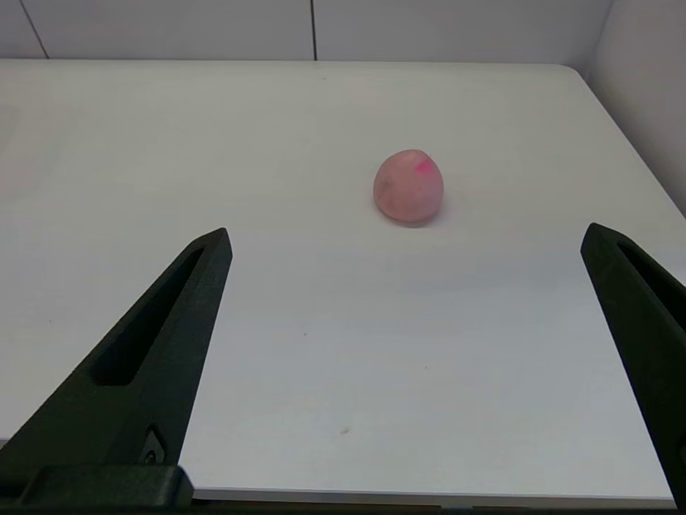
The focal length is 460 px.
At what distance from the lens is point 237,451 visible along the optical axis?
0.818 ft

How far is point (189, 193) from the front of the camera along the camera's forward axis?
43.1cm

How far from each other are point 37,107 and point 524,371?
62.4 cm

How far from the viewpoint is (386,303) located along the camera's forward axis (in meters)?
0.32

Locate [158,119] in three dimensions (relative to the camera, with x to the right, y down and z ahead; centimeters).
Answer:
(-21.3, -16.0, 54.4)

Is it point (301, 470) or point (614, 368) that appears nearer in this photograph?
point (301, 470)

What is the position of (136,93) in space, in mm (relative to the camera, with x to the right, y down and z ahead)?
(-266, -211, 604)

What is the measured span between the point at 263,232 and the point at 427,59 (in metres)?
0.42

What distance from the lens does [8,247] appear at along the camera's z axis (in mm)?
382

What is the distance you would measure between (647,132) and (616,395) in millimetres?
357

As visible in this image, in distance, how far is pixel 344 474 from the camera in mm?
238

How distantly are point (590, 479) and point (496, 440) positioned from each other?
4.9cm

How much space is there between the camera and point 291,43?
654 millimetres

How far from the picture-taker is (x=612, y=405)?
0.847 ft

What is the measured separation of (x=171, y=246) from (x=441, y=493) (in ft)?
0.89

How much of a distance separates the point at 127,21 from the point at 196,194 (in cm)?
38.7

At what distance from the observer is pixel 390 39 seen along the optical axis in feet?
2.10

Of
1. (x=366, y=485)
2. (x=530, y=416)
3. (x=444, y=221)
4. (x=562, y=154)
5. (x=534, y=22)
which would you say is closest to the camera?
(x=366, y=485)

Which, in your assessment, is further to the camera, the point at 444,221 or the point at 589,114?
the point at 589,114

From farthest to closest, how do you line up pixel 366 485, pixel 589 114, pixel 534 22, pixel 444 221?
pixel 534 22 > pixel 589 114 > pixel 444 221 > pixel 366 485

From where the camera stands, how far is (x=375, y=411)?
26.3 centimetres

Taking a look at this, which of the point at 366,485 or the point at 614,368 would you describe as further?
the point at 614,368

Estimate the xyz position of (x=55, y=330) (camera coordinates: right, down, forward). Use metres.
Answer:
(-0.193, 0.049, 0.317)
